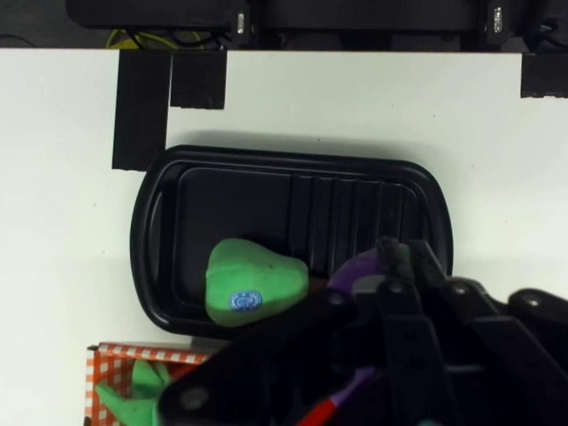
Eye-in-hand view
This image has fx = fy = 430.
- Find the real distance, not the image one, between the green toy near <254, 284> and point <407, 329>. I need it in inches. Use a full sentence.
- The 3D distance between the green toy near <254, 284> and point <407, 329> comes to 8.8 inches.
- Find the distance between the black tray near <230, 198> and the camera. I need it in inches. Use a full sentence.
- The estimated depth of the black tray near <230, 198> from the camera is 15.0 inches.
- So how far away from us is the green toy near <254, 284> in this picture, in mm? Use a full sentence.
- From the viewpoint of this photo, the green toy near <254, 284> is 314 millimeters away.
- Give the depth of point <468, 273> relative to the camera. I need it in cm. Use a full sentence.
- The estimated depth of point <468, 273> from the camera is 34.0 centimeters.
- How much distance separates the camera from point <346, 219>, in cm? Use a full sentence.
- Looking through the camera, point <346, 219> is about 35.7 centimeters away.
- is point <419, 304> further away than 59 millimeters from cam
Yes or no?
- yes
